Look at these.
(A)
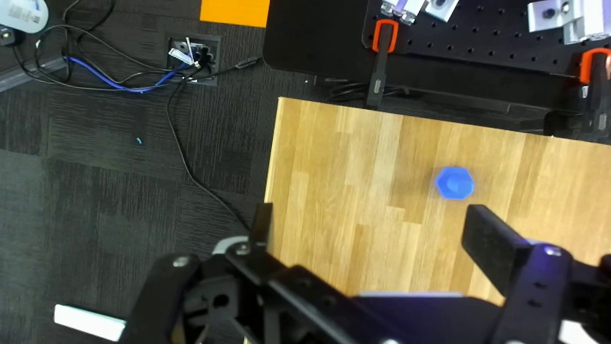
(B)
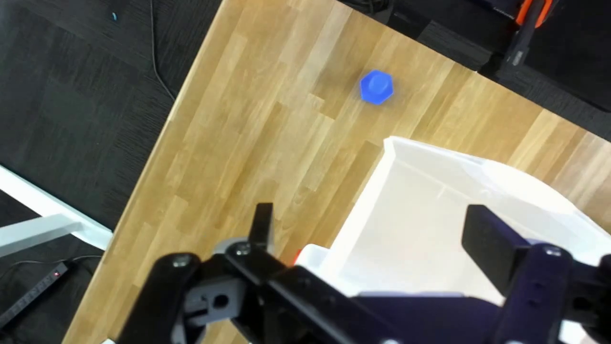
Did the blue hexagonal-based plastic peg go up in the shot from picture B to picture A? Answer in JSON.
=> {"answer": "no"}
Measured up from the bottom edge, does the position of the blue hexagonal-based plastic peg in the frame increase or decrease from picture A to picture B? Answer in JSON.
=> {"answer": "increase"}
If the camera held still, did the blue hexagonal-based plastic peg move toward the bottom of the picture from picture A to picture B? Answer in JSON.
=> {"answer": "no"}
